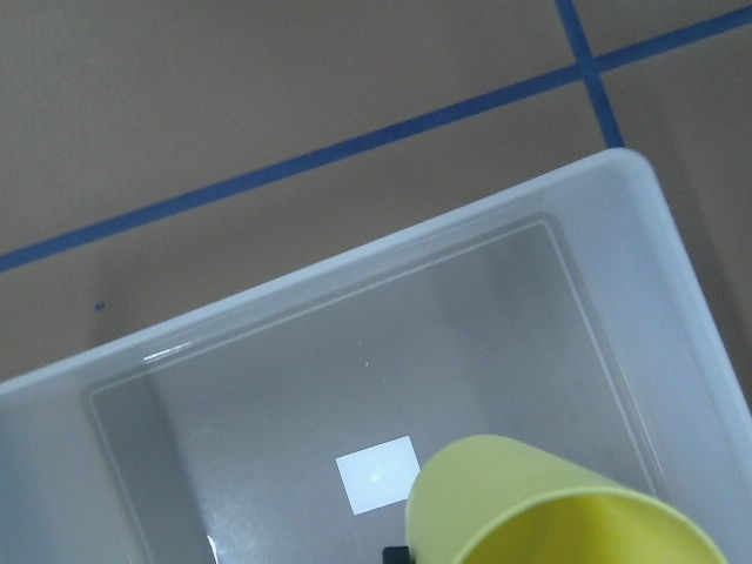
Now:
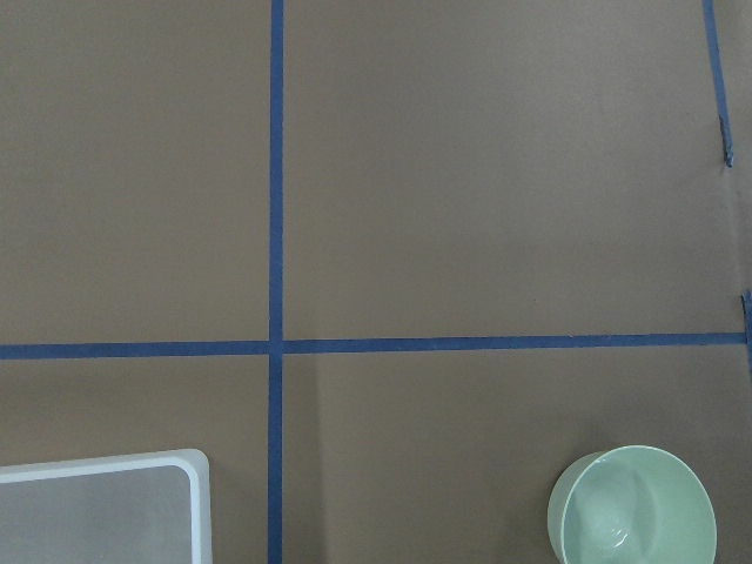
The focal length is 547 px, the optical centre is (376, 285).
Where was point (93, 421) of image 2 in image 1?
[414, 213]
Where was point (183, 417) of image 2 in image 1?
[510, 180]
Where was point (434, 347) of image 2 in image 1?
out of view
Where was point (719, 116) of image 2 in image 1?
out of view
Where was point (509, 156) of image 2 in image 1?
out of view
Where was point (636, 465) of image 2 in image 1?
out of view
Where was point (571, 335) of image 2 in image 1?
out of view
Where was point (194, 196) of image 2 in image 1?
out of view
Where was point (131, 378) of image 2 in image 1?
[437, 155]
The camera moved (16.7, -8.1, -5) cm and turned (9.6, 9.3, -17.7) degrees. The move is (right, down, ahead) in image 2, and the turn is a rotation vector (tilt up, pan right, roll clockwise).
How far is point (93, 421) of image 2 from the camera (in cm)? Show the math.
Same point in image 1: (414, 213)
Lens distortion: small
Without the rotation = (414, 213) rotated by (-9.6, -9.3, 17.7) degrees = (332, 305)
Shift in x = 332 − 93 = 239 px
Pixels from centre = 332 − 376 = -44 px
Depth = (focal length × move right − pixels from centre × move ahead) / shift = (547 × 16.7 − (-44) × (-5)) / 239 = (9134.9 − 220) / 239 = 8914.9 / 239 = 37.3 cm
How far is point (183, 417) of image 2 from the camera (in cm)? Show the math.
Same point in image 1: (510, 180)
Lens distortion: small
Without the rotation = (510, 180) rotated by (-9.6, -9.3, 17.7) degrees = (429, 304)
Shift in x = 429 − 183 = 246 px
Pixels from centre = 429 − 376 = 53 px
Depth = (focal length × move right − pixels from centre × move ahead) / shift = (547 × 16.7 − 53 × (-5)) / 246 = (9134.9 − (-265)) / 246 = 9399.9 / 246 = 38.2 cm
